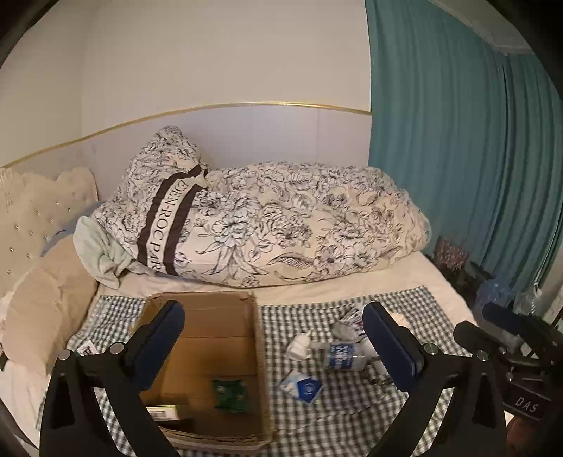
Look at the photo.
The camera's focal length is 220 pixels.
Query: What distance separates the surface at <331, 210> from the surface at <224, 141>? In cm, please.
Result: 78.9 cm
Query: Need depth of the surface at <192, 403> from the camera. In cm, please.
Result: 31.6 cm
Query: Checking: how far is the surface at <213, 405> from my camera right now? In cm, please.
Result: 31.8 cm
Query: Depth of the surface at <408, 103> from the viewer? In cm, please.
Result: 100.8 cm
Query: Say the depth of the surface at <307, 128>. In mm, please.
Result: 1118 mm
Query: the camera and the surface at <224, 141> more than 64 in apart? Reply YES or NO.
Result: NO
